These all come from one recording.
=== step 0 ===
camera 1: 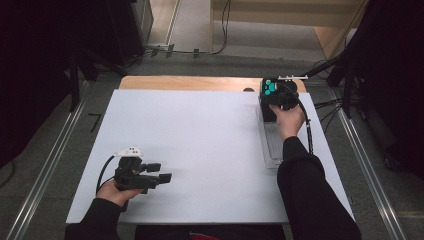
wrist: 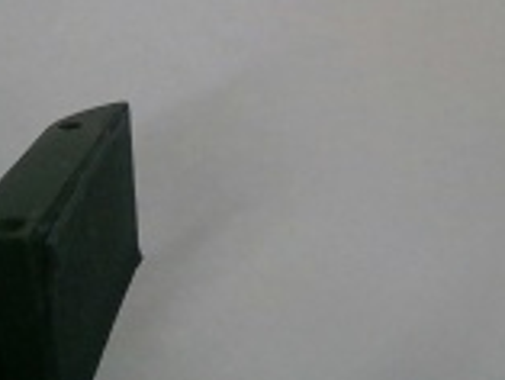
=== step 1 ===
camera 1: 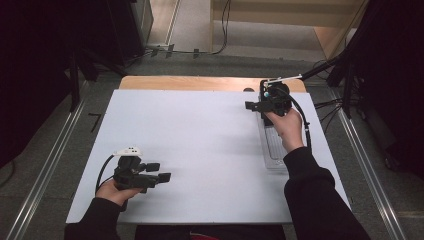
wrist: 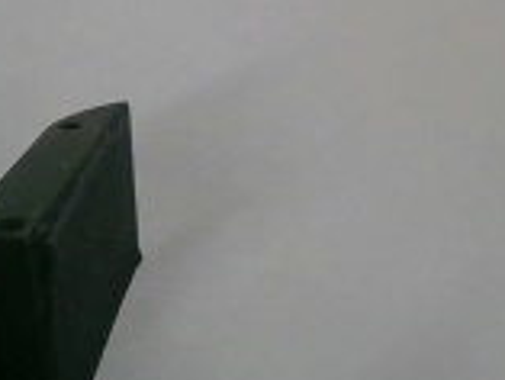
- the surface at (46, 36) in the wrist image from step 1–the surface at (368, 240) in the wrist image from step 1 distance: 9.1 cm
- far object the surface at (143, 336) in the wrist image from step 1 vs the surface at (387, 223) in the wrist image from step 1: The surface at (387, 223) in the wrist image from step 1
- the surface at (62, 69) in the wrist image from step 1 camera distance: 15.9 cm
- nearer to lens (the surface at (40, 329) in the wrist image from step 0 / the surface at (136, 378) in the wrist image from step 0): The surface at (40, 329) in the wrist image from step 0
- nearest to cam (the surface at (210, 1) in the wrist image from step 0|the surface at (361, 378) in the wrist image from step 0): The surface at (361, 378) in the wrist image from step 0
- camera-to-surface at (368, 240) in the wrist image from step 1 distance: 17.6 cm
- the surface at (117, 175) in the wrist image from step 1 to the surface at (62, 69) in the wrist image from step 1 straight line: 7.5 cm
